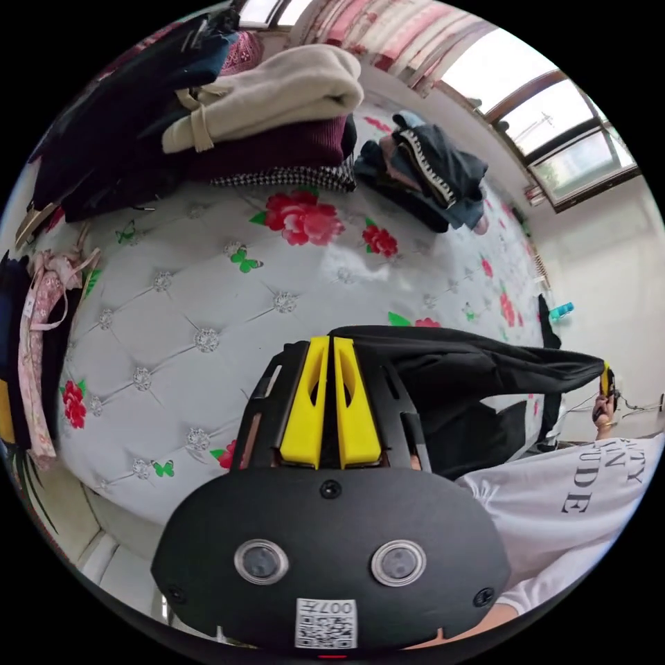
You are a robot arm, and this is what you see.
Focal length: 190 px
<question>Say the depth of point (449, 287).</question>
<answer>Point (449, 287) has a depth from the camera of 482 millimetres.</answer>
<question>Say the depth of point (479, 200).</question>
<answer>Point (479, 200) has a depth from the camera of 303 millimetres.</answer>
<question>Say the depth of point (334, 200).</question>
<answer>Point (334, 200) has a depth from the camera of 391 millimetres.</answer>
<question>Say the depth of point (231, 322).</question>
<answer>Point (231, 322) has a depth from the camera of 277 millimetres.</answer>
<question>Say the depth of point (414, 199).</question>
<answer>Point (414, 199) has a depth from the camera of 431 millimetres.</answer>
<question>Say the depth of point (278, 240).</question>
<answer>Point (278, 240) has a depth from the camera of 327 millimetres.</answer>
